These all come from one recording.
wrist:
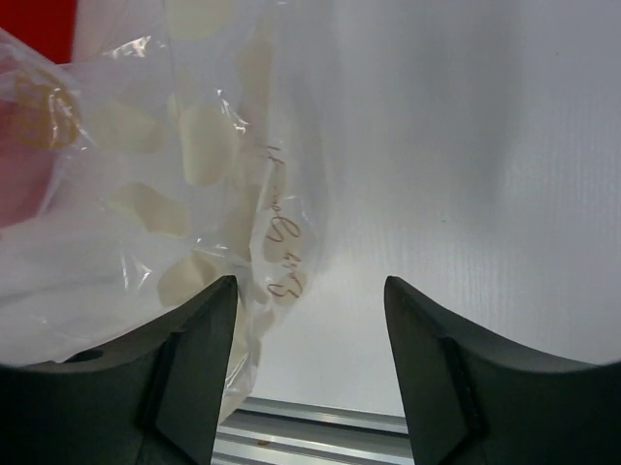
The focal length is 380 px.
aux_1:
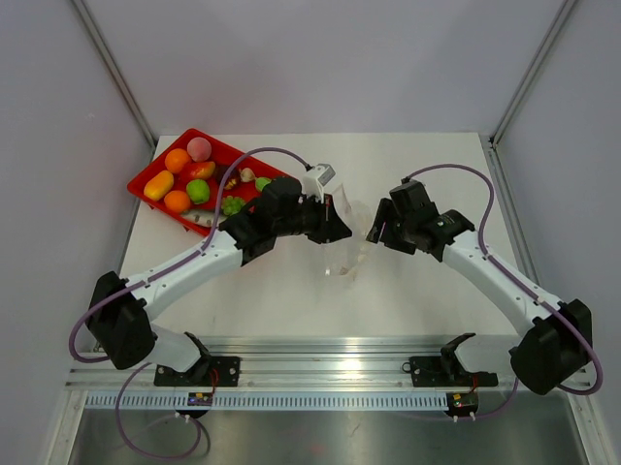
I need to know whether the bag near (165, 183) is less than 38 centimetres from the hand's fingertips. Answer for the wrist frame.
yep
